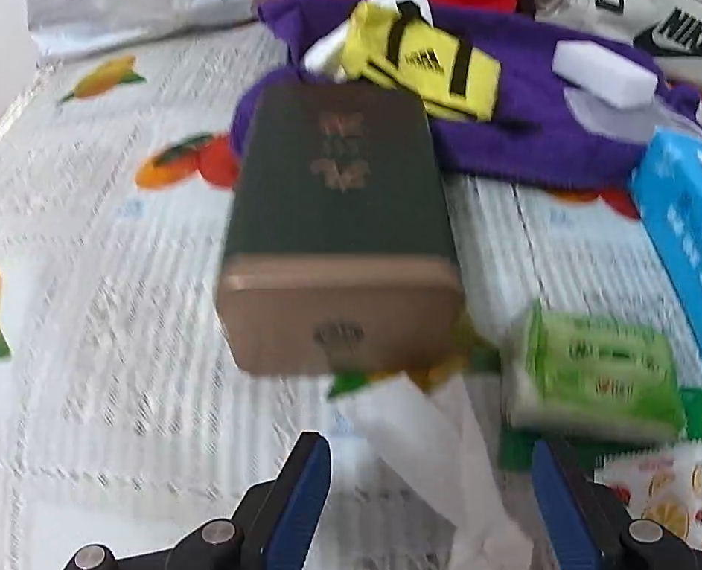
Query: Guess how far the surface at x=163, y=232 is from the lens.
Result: 22.6 cm
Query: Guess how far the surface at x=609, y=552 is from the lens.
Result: 5.9 cm
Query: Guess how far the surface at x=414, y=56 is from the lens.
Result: 27.0 cm
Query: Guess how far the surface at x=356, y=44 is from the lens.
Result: 24.1 cm
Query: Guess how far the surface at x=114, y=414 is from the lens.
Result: 16.6 cm
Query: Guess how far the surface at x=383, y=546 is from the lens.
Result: 14.3 cm
